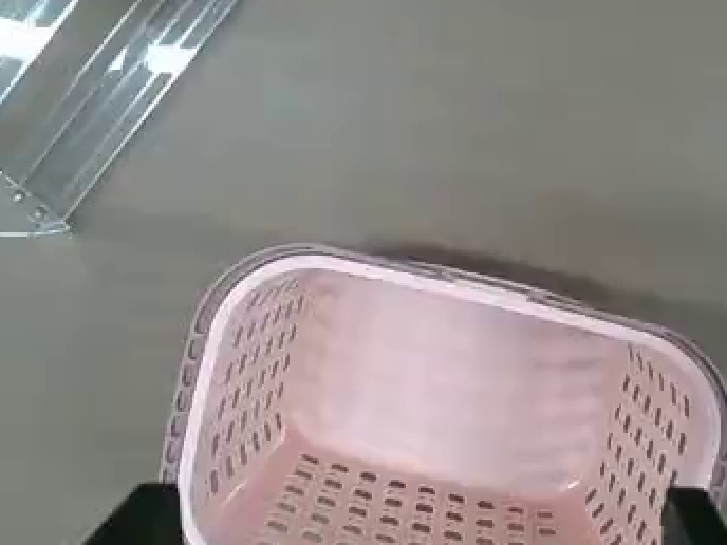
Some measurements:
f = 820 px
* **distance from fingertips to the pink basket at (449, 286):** 286 mm
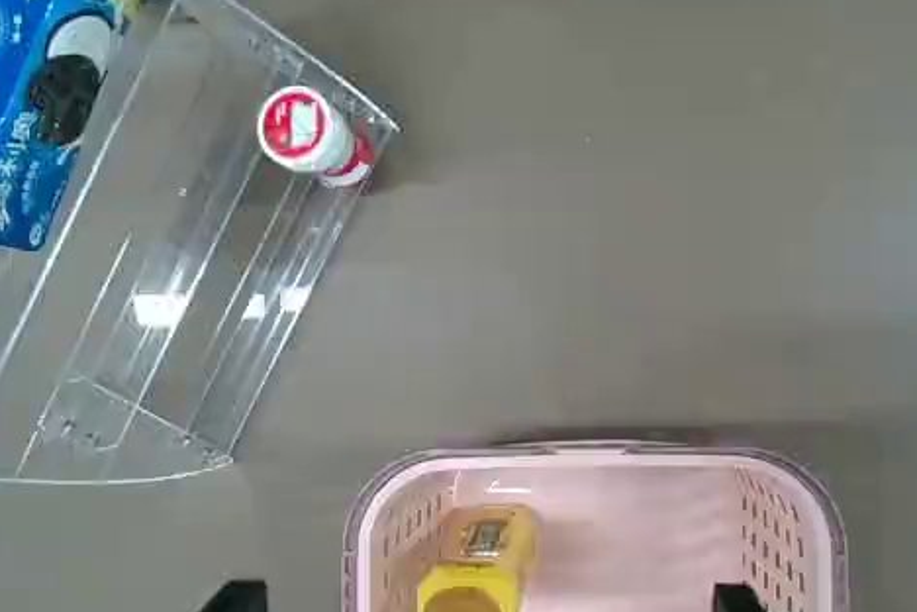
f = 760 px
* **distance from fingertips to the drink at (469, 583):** 312 mm
